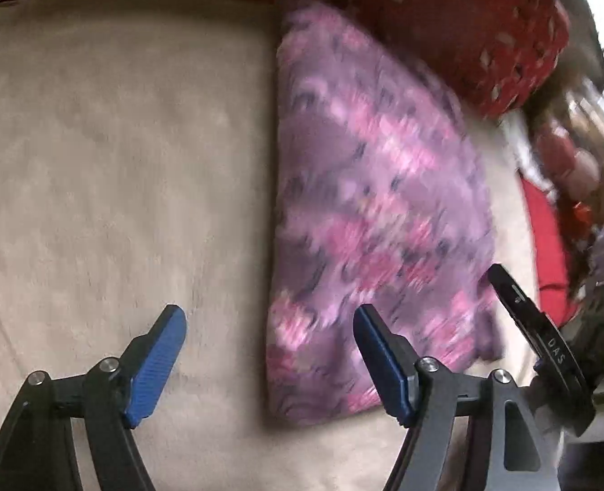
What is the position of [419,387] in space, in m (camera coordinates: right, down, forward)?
(0.037, 0.043, 0.071)

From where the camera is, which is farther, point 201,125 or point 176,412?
point 201,125

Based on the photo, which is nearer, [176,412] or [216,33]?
[176,412]

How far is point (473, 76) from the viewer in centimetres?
34.5

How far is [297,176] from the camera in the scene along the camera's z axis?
12.5cm

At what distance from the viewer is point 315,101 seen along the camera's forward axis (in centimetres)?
13.2

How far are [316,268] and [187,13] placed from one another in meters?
0.24

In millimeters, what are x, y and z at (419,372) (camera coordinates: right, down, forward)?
(38, 40, 75)

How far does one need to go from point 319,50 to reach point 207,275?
0.504 feet

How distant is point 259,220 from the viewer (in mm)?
146

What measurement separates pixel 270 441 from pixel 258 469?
20 mm

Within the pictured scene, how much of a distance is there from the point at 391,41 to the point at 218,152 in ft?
1.14

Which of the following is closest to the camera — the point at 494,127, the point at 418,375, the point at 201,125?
the point at 418,375

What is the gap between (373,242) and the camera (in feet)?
0.42

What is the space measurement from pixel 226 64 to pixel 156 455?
0.24 meters

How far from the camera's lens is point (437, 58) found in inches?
12.85

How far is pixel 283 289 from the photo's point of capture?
116 millimetres

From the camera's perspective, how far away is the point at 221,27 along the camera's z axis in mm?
169

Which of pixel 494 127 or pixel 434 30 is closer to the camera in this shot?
pixel 434 30

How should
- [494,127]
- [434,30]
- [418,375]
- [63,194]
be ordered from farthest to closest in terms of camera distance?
1. [494,127]
2. [434,30]
3. [63,194]
4. [418,375]

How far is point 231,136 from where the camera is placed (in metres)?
0.15

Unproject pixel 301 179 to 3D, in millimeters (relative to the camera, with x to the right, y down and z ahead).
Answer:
(0, -30, 124)

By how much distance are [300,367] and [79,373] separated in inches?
4.09
